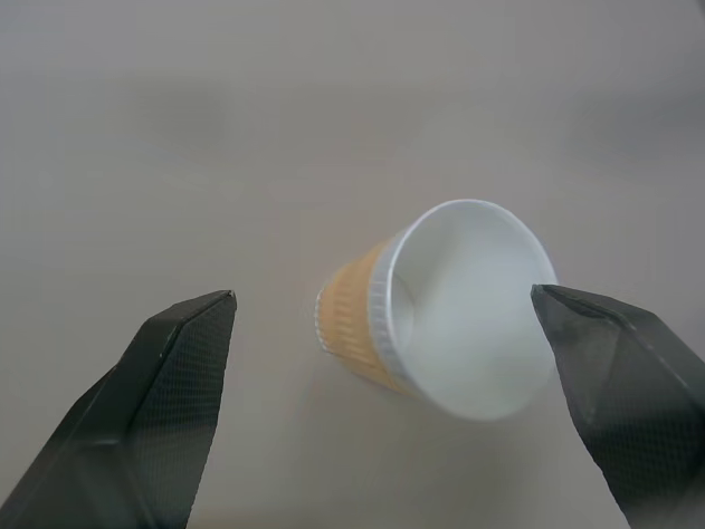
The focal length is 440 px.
the point at (534, 251)/the point at (630, 498) farther from lens:
point at (534, 251)
the point at (607, 383)/the point at (400, 357) farther from lens:
point at (400, 357)
the point at (201, 448)/the point at (342, 313) farther from lens:
point at (342, 313)
the point at (201, 448) / the point at (342, 313) distance (centimeters):
10.1
viewer distance to the point at (365, 230) (centimeters):
24.2
direct distance the point at (607, 383)–the point at (630, 498) (centimeters):
1.8
3D distance between the point at (365, 230) and the point at (534, 251) (centimeters):
10.9
